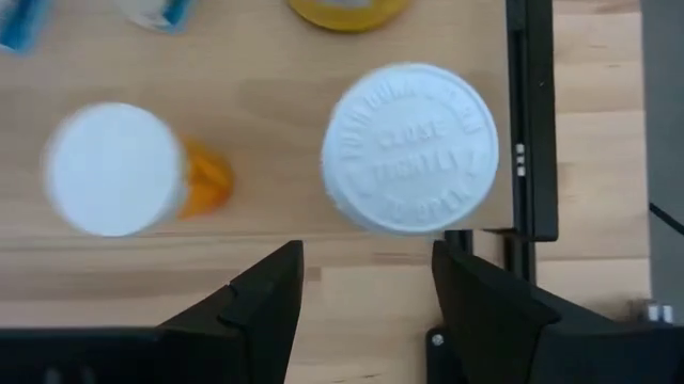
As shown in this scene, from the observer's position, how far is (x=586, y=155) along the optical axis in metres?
0.318

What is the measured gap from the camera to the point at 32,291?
33.4 cm

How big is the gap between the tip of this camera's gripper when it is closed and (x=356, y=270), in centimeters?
22.5

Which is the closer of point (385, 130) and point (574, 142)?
point (385, 130)

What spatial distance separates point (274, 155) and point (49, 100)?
125 millimetres

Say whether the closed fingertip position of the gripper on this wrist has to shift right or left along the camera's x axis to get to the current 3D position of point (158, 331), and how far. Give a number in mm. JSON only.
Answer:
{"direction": "left", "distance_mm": 29}

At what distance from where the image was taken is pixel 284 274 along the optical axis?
0.081 meters

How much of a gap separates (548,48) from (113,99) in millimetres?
213

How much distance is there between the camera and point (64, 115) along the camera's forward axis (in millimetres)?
184

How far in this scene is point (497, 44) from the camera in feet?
0.586

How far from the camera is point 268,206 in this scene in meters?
0.181

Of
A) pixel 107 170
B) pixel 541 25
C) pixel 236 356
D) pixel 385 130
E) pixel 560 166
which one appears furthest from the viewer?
pixel 560 166

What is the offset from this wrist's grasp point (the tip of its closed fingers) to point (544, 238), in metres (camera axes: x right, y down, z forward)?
(0.078, 0.001, 0.039)

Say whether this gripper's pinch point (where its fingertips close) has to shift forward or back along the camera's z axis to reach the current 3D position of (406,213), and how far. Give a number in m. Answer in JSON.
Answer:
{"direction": "back", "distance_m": 0.020}

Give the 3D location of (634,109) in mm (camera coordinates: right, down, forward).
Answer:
(277, -79, 321)

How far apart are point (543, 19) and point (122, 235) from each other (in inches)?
7.21

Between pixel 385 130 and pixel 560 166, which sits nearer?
pixel 385 130

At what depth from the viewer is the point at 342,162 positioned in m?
0.092

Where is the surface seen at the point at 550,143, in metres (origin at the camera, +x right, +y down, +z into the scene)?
(0.092, -0.022, 0.149)

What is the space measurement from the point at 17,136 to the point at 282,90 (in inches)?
5.70

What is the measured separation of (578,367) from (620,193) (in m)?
0.349

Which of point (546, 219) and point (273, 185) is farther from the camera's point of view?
point (273, 185)

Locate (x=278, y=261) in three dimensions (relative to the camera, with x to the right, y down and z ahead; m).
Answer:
(-0.015, 0.017, 0.087)

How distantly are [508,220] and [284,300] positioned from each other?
137 millimetres

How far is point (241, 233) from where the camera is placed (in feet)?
0.597

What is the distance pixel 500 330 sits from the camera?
0.231ft

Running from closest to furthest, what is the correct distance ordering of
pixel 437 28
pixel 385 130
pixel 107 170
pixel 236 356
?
1. pixel 236 356
2. pixel 385 130
3. pixel 107 170
4. pixel 437 28
